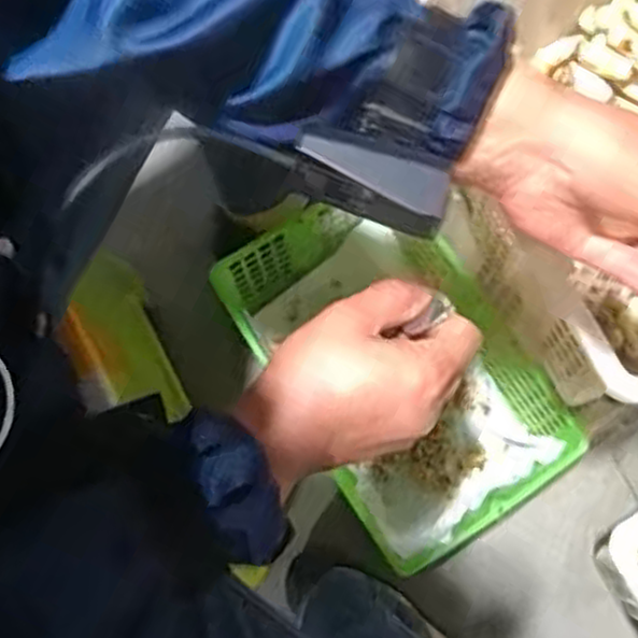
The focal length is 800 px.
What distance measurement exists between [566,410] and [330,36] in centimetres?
49.3

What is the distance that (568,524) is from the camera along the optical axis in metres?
0.786

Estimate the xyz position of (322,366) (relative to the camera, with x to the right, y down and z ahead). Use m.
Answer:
(0.002, 0.022, 0.375)

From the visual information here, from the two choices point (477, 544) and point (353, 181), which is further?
point (477, 544)

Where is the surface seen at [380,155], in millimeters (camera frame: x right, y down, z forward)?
(27, -71, 342)

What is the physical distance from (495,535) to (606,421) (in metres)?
0.166

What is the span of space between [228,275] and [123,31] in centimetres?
47.7

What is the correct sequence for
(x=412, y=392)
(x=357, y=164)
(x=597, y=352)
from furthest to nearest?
(x=597, y=352)
(x=412, y=392)
(x=357, y=164)

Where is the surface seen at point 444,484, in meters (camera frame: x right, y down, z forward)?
(0.126, 0.166, 0.795)

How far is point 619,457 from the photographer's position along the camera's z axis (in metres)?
0.796

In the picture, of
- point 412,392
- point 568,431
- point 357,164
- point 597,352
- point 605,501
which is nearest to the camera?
point 357,164

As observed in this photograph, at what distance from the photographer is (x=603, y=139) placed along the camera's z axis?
35.5 cm

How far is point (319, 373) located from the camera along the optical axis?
1.223ft

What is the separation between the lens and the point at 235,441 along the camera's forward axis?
341mm

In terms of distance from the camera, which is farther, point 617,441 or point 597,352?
point 617,441

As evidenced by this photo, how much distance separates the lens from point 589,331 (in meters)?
0.518

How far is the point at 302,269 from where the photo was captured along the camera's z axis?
865mm

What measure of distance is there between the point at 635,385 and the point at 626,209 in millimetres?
176

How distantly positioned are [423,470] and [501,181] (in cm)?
47.7

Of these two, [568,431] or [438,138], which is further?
[568,431]

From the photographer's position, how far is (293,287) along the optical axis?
2.880 feet

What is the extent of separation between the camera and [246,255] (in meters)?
0.782

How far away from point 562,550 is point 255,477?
0.542 m
